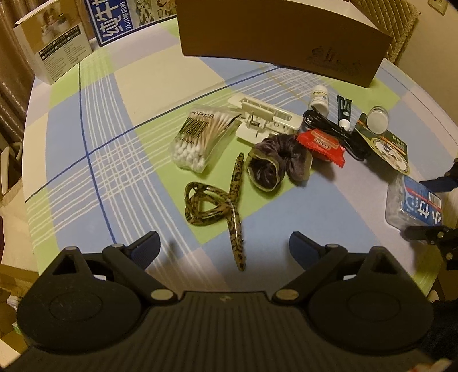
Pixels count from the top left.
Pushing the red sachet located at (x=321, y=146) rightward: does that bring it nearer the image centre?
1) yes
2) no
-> 2)
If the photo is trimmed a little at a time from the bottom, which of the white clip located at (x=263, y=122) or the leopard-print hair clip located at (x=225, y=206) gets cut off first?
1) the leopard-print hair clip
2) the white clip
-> 1)
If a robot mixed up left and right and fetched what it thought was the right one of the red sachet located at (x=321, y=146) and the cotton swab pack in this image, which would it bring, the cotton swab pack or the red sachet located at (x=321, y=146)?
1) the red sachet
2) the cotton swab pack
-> 2)
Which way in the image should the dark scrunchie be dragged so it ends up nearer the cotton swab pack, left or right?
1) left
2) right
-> 1)
